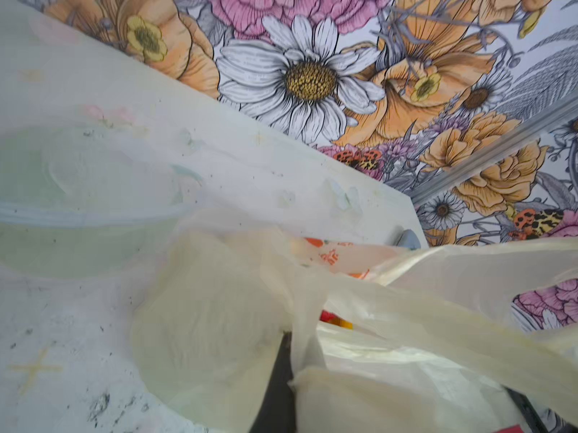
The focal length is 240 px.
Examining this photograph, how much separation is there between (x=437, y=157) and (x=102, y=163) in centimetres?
78.7

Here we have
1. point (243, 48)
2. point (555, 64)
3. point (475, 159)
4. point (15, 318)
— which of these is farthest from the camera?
point (475, 159)

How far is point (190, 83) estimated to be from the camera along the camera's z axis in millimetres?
467

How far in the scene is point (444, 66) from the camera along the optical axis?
18.67 inches

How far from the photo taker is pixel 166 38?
0.40 metres

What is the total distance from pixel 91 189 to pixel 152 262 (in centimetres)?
10.9

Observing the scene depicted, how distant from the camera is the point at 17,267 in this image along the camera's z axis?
0.24 m

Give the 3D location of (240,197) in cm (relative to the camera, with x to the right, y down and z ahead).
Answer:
(-8.2, -3.0, 41.7)

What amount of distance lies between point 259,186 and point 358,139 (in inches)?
12.63

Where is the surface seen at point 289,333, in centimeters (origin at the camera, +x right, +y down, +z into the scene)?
(0.0, 3.8, 8.6)

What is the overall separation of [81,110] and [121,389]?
0.33 meters

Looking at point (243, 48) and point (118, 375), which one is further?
point (243, 48)

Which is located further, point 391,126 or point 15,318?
point 391,126

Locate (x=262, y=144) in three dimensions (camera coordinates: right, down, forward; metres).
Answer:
(-0.055, -0.142, 0.510)

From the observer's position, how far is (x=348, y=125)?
57.9cm

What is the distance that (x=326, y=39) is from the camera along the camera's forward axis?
0.42 metres

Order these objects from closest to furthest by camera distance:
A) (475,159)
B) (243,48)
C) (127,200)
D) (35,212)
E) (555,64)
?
(35,212), (127,200), (243,48), (555,64), (475,159)

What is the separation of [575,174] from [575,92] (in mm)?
180

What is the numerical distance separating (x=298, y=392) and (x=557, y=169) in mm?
841

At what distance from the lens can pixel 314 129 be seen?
22.83 inches

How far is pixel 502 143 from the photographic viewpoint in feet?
2.13

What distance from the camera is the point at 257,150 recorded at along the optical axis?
19.43 inches

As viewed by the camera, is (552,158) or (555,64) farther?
(552,158)
